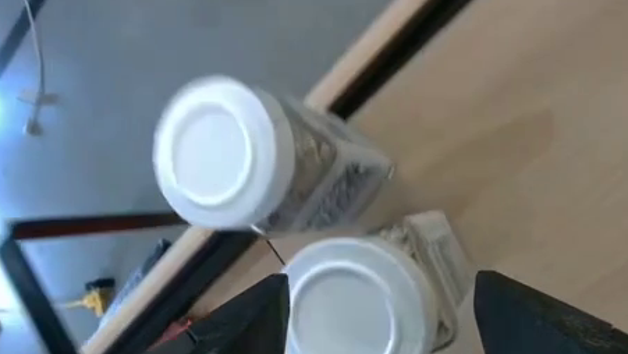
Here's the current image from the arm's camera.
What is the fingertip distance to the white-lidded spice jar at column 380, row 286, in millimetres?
2mm
